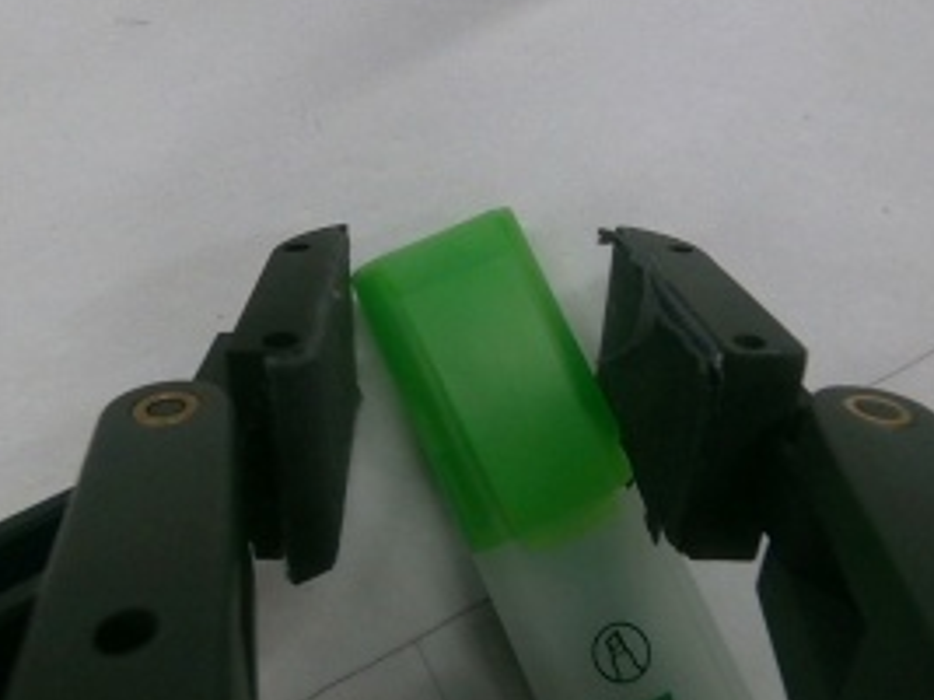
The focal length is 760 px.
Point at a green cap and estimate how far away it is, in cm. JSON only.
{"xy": [487, 372], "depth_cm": 9.5}
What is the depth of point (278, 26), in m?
0.117
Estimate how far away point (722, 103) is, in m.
0.117
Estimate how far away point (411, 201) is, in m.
0.113
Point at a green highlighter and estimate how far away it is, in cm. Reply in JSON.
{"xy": [624, 656], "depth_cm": 9.1}
